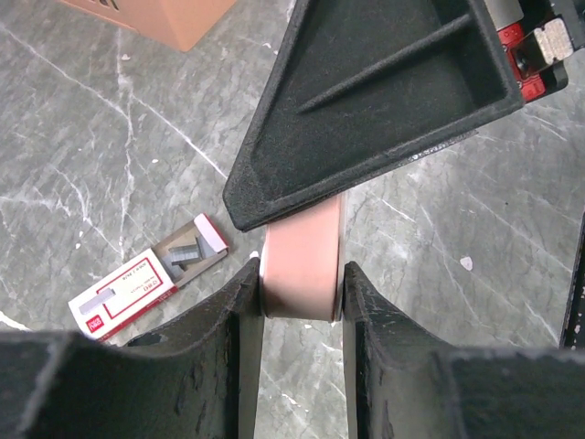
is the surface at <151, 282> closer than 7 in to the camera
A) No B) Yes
A
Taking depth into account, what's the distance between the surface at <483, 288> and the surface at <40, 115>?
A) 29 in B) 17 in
B
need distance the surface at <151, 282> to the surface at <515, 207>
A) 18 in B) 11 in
B
